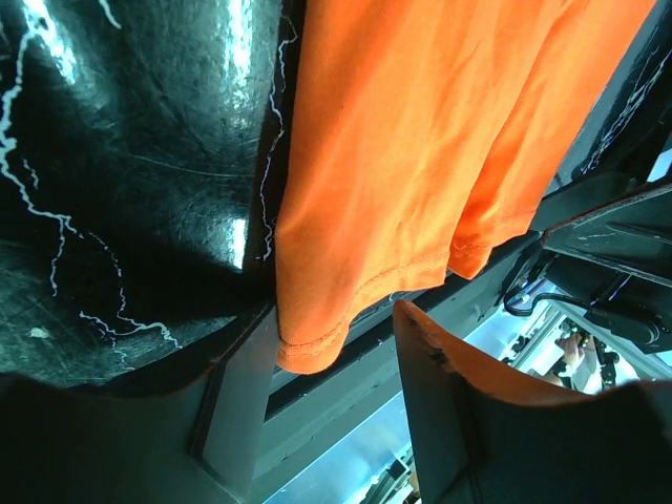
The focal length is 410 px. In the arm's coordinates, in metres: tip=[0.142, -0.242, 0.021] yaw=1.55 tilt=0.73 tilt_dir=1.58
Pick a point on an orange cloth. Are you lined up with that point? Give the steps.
Orange cloth: pixel (442, 110)
Where the gripper would land if lowered vertically: (332, 308)
Error right in the picture ≈ 0.055 m
Error up in the picture ≈ 0.055 m
Picture right, in the arm's axes = (cos(yaw), sin(yaw)) = (cos(1.55), sin(1.55)) = (0.021, 1.000)
Picture up, in the arm's axes = (-sin(yaw), cos(yaw)) = (-1.000, 0.021)
Move = error right * picture right + error up * picture up = 0.055 * (0.021, 1.000) + 0.055 * (-1.000, 0.021) = (-0.054, 0.056) m
Target = tip + move = (0.142, -0.242) + (-0.054, 0.056) = (0.088, -0.186) m
Distance to move = sqrt((-0.054)^2 + 0.056^2) = 0.078 m
Lined up (within 0.02 m)? 0.078 >= 0.02, so no
